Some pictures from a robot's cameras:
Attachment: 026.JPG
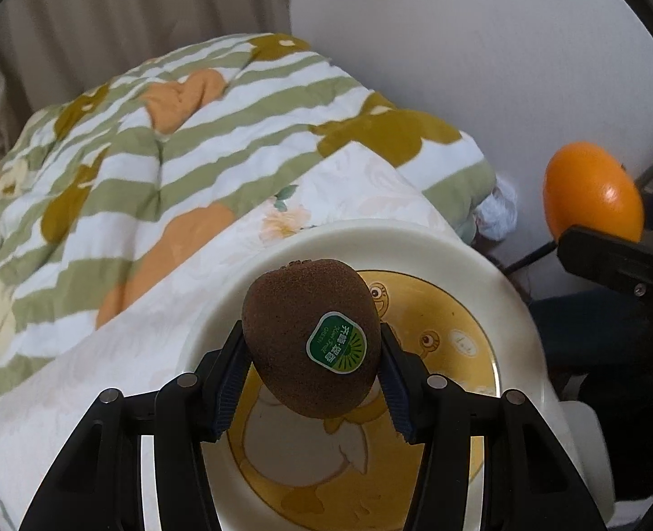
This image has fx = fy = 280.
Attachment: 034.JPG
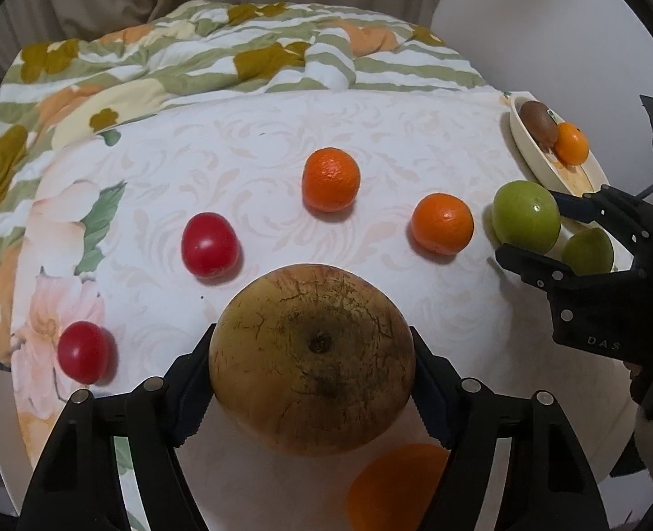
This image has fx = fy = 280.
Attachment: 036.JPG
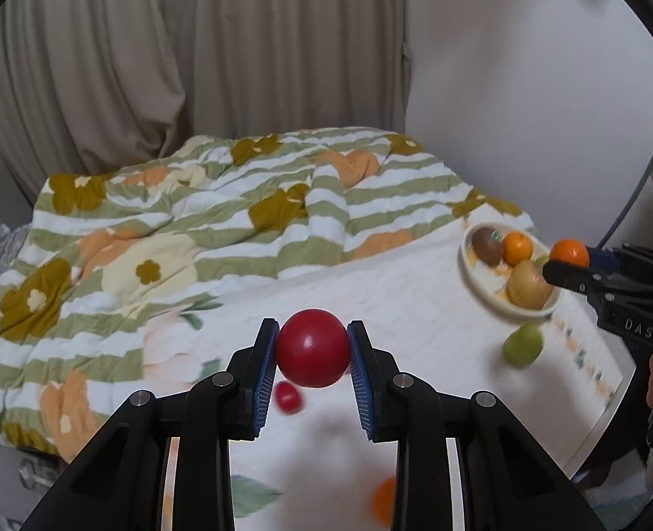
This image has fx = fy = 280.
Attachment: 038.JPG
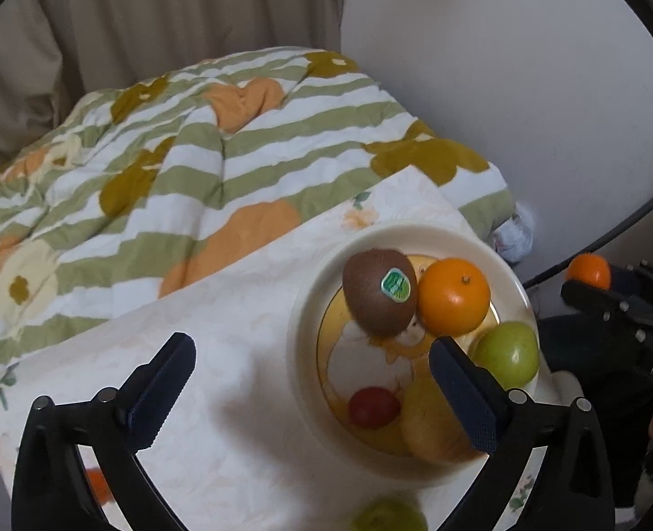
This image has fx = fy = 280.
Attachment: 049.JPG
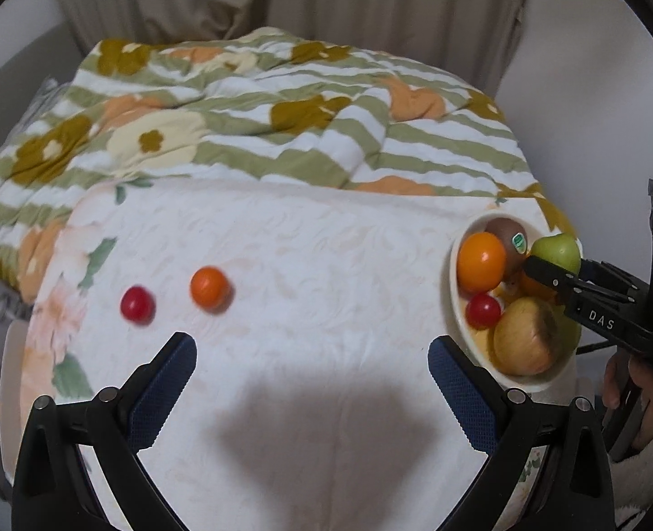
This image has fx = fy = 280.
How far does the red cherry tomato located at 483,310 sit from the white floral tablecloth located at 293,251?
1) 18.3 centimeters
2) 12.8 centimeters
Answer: 1
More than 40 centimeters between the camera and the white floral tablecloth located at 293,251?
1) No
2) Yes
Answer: 1
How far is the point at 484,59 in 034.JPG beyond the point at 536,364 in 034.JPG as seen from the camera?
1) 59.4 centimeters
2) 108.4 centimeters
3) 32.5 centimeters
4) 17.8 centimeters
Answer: 1
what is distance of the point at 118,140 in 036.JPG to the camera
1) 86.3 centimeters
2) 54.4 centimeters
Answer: 1
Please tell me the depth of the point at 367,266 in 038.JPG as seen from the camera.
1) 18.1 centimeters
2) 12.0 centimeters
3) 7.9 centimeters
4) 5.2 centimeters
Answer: 1
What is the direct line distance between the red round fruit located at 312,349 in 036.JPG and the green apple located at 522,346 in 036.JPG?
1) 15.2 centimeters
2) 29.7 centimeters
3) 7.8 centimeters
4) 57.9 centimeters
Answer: 2
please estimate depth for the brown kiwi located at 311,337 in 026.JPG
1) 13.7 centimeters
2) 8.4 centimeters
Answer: 2
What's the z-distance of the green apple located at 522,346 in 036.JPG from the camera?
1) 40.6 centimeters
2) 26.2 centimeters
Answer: 2
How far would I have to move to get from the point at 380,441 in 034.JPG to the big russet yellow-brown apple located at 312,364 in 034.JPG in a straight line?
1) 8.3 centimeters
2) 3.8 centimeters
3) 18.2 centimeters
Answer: 1
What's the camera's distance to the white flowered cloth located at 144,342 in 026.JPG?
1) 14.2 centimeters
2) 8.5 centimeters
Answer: 1
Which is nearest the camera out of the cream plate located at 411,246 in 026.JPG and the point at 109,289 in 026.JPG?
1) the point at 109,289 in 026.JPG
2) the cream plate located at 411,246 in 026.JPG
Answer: 2
